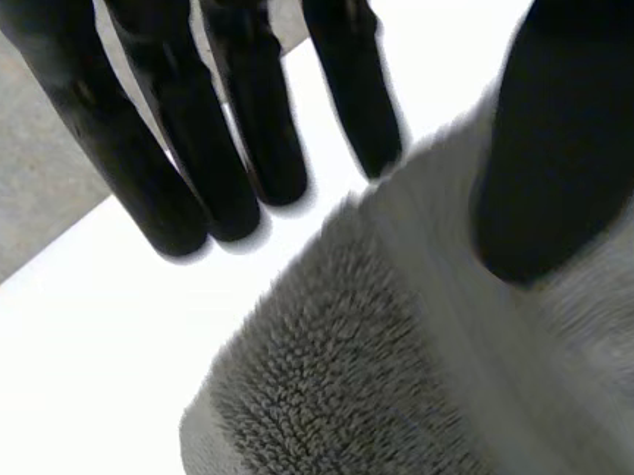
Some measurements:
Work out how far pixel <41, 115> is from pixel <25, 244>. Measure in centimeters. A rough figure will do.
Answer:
roughly 13 centimeters
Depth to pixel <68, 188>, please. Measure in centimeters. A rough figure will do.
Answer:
The depth is 59 centimeters.
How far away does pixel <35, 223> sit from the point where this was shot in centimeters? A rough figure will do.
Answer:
It's roughly 59 centimeters from the lens.
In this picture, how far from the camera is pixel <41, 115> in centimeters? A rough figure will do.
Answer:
The camera is 56 centimeters from pixel <41, 115>.
